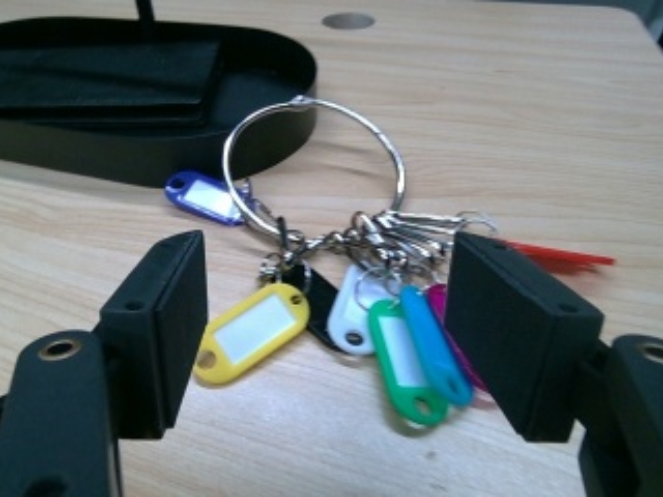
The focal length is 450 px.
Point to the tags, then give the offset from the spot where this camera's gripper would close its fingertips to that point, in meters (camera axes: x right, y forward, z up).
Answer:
[257, 330], offset (-0.025, 0.047, -0.023)

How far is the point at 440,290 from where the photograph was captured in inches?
6.94

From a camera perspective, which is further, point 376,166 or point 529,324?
point 376,166

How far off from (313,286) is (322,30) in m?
0.311

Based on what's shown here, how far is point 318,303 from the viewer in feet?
0.566

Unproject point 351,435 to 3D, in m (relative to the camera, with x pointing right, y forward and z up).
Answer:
(0.006, 0.142, -0.059)

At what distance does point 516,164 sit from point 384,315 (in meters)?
0.138

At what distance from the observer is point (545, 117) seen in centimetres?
29.2

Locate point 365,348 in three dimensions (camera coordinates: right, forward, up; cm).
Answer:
(1.1, 15.8, -3.5)

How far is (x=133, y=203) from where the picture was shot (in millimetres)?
223

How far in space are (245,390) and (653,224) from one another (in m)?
0.198

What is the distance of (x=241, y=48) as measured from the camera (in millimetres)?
324

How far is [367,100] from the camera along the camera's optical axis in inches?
12.07

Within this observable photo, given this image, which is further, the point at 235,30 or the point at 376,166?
the point at 235,30

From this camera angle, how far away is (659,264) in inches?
7.89

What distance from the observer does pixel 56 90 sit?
0.270 metres

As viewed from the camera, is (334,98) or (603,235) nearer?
(603,235)

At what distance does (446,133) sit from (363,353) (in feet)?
0.550
